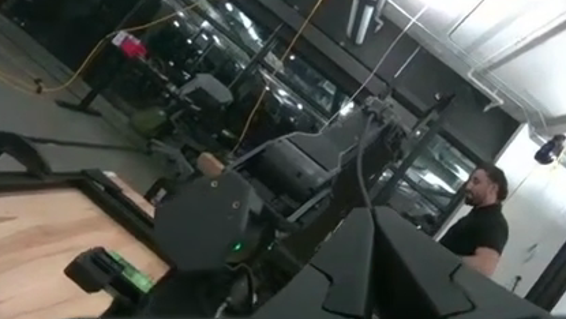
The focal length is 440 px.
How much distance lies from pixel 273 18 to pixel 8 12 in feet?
9.011

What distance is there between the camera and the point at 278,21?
187.01 inches

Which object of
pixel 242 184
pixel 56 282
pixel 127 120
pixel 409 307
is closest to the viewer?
pixel 409 307

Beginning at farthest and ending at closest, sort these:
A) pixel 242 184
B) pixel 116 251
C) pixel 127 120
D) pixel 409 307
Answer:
1. pixel 127 120
2. pixel 116 251
3. pixel 242 184
4. pixel 409 307

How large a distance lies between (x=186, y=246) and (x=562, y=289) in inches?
26.34

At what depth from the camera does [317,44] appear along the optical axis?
15.464 ft

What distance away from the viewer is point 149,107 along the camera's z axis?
15.751ft

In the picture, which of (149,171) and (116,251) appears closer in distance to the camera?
(116,251)

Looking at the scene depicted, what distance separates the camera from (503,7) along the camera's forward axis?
10.874ft

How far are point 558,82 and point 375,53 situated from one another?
1.836 meters

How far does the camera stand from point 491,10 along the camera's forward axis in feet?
11.346

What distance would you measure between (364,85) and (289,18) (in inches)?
42.76

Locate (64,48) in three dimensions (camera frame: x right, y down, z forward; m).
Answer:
(-2.262, -1.168, 4.843)

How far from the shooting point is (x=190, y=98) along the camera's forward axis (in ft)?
15.227

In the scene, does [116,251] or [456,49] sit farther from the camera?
[456,49]

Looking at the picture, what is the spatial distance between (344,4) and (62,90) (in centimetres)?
300.4

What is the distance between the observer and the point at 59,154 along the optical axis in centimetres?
334.6

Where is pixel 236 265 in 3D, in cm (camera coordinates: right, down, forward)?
(-3.7, 8.7, 37.5)

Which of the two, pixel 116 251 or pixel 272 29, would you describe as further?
pixel 272 29

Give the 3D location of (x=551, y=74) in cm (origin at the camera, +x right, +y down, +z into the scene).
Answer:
(234.7, -74.4, 358.5)

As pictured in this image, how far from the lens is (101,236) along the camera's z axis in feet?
2.239

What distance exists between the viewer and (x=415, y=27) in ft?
14.965

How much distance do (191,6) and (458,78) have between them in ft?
9.824
